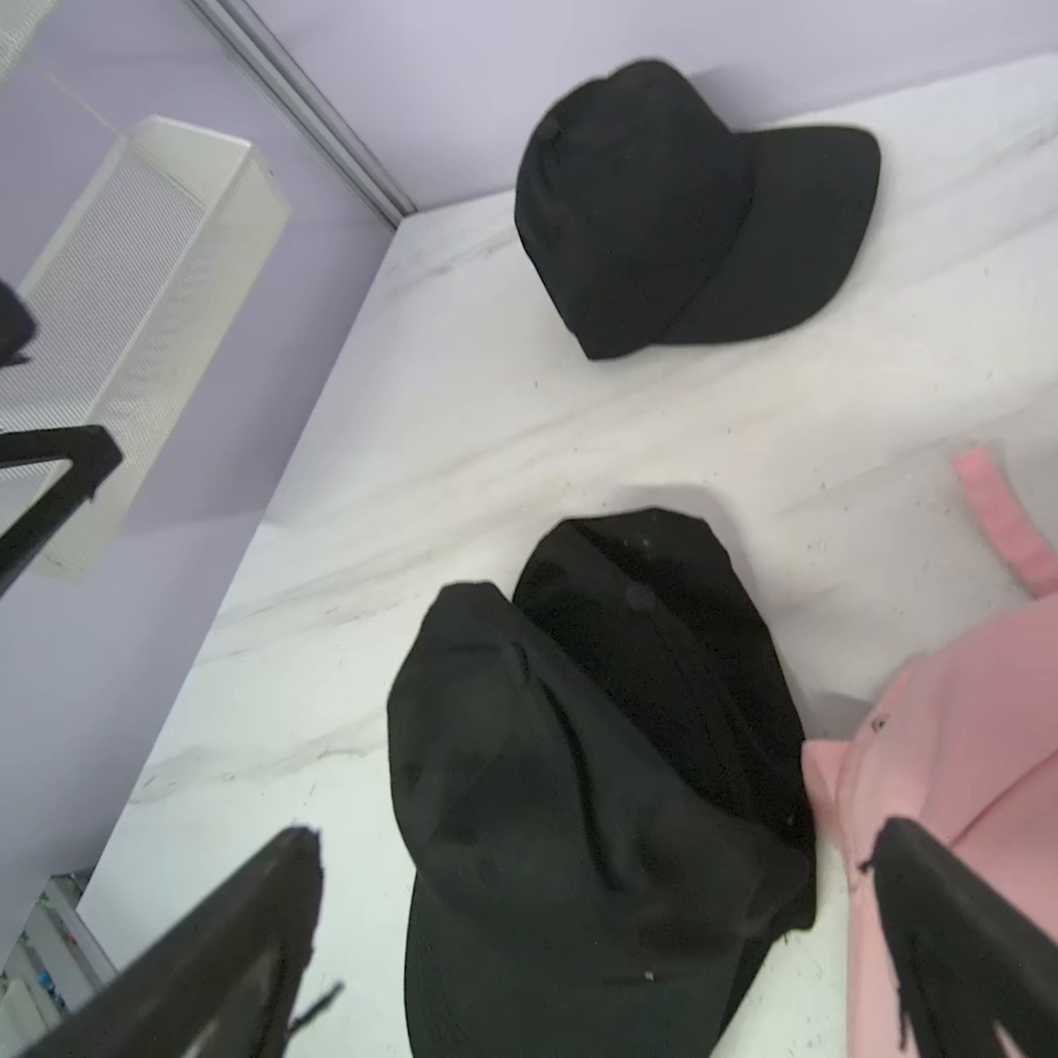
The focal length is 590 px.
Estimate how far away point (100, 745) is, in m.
0.552
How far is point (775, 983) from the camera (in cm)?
25.5
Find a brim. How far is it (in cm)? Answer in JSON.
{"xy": [779, 277], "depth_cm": 39.1}
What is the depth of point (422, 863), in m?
0.232
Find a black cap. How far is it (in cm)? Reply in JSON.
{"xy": [691, 229], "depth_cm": 39.6}
